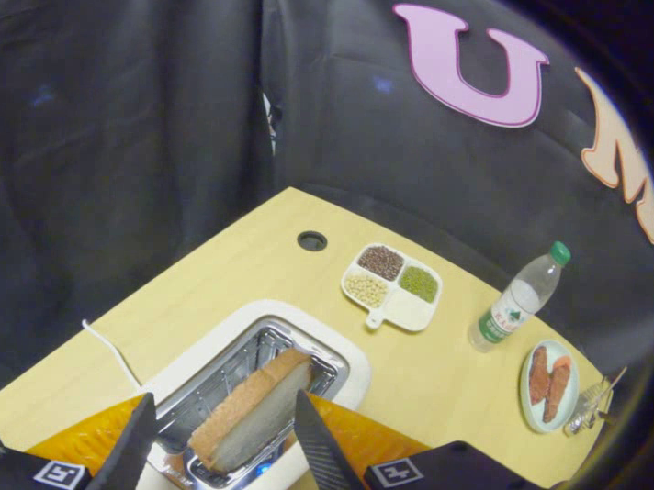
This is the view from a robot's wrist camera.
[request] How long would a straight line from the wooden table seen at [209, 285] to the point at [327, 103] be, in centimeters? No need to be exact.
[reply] 47
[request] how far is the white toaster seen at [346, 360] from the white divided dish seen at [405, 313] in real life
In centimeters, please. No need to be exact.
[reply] 26
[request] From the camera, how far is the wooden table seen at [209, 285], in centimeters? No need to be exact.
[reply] 41
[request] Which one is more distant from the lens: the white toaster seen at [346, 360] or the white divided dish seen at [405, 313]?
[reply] white divided dish
